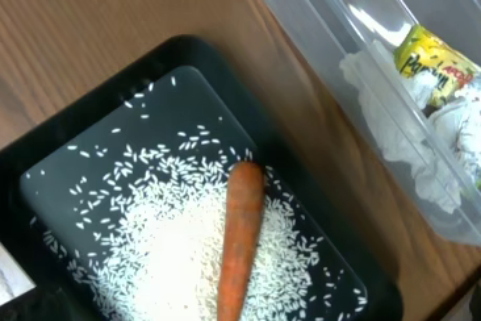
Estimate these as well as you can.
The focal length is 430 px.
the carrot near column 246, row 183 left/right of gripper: Left.
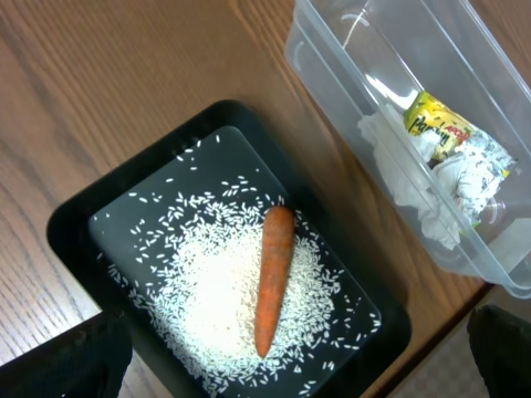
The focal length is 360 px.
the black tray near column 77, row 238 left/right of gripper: Left.
